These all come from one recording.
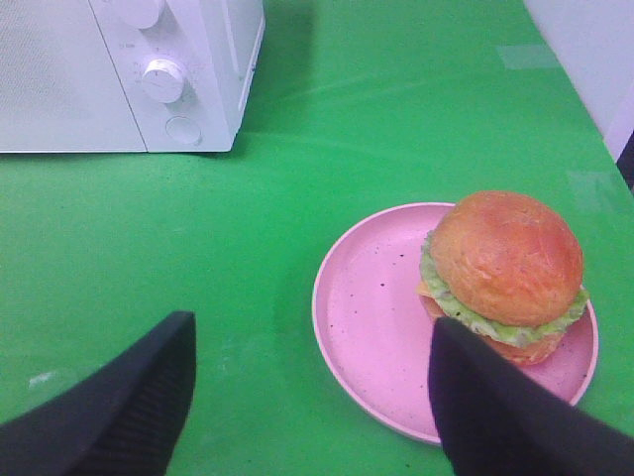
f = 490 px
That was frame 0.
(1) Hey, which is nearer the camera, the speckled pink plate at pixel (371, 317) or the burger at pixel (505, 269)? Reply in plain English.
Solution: The closer one is the burger.
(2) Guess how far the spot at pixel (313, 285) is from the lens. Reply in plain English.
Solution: The spot at pixel (313, 285) sits about 43.4 centimetres away.
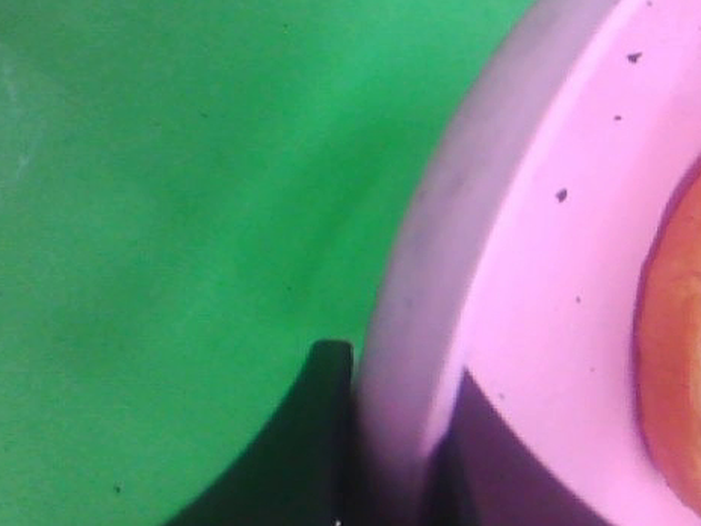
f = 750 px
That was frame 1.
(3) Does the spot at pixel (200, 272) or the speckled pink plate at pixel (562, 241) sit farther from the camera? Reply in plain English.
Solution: The spot at pixel (200, 272) is further away.
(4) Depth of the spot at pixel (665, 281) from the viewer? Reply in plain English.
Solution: It's roughly 15.4 centimetres from the lens.
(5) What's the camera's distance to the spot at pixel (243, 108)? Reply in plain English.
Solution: 26.1 centimetres from the camera.
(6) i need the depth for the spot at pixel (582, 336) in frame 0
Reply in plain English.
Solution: Roughly 37.6 centimetres.
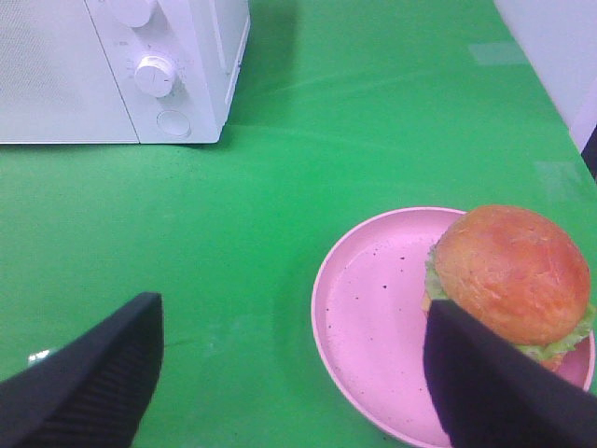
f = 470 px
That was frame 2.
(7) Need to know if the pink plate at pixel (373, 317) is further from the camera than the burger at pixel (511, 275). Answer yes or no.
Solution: yes
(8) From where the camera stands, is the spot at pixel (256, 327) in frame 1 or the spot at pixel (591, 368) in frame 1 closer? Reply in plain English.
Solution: Looks like the spot at pixel (591, 368) in frame 1.
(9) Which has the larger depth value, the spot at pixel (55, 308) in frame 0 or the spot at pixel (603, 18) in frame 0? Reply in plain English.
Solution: The spot at pixel (603, 18) in frame 0 lies farther out.
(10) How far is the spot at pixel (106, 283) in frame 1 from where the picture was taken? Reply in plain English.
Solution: 24.0 centimetres, roughly.
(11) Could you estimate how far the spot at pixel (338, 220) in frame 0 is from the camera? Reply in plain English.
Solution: I'd say 48.0 centimetres.
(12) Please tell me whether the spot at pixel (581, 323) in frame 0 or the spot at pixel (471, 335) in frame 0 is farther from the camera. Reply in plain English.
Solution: The spot at pixel (581, 323) in frame 0, by depth.
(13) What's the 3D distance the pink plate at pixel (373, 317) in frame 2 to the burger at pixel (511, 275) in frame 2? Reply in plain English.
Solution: Roughly 11.8 centimetres in a straight line.
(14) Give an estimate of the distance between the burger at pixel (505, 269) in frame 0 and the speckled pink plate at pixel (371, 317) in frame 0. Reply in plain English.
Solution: ~12.4 centimetres
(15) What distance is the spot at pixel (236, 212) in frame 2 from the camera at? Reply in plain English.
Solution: I'd estimate 47.3 centimetres.
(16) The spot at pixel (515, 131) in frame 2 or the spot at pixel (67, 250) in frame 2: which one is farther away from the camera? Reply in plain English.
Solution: The spot at pixel (515, 131) in frame 2 is deeper.
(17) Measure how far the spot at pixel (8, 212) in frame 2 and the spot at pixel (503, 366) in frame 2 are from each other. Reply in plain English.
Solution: Looks like 52.8 centimetres.
